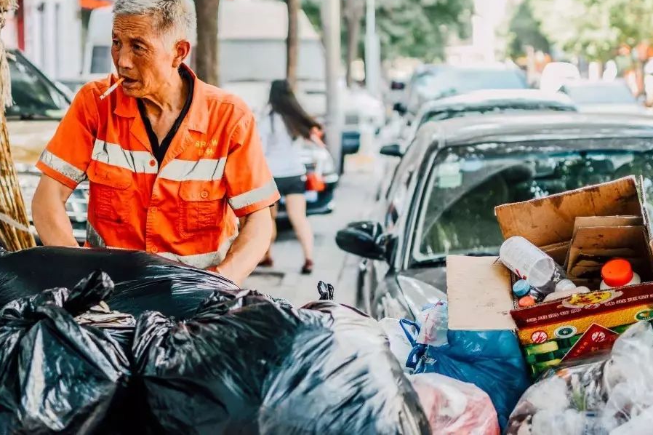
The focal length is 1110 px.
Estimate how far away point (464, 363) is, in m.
2.715
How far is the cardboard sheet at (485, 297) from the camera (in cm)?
285.4
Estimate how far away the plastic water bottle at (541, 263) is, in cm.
291.6
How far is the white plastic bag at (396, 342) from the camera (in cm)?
290.0
